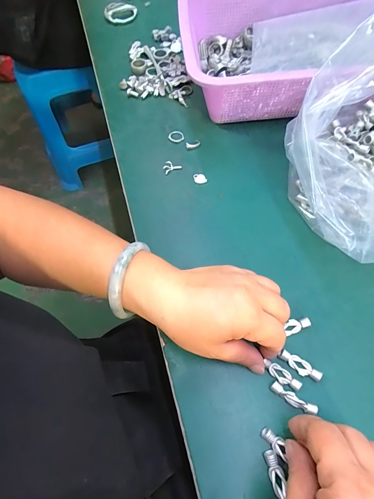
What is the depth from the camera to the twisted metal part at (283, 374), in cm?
24.2
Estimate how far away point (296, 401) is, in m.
0.228
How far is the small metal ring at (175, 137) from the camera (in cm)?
38.4
